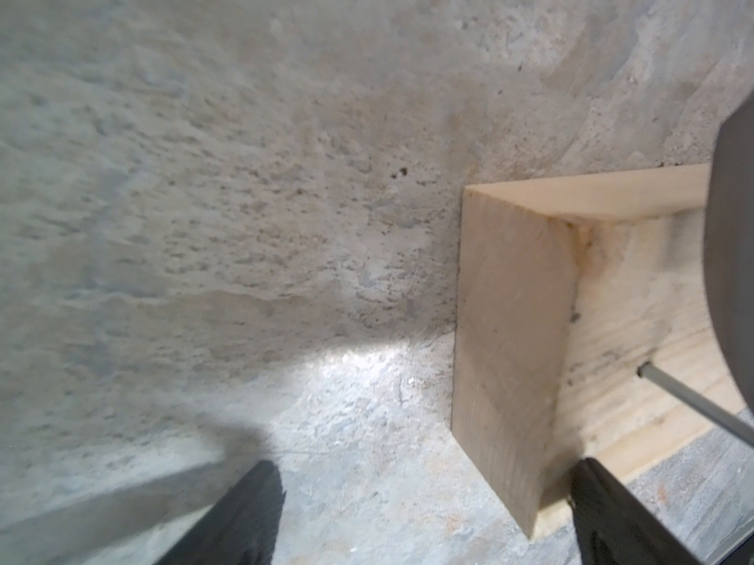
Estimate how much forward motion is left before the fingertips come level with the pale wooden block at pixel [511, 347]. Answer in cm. around 0.9 cm
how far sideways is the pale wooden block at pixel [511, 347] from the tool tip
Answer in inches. right 0.8 in
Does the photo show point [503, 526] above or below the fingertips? below
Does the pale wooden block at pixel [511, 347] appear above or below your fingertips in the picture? above
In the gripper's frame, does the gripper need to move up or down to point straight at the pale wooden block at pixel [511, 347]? up
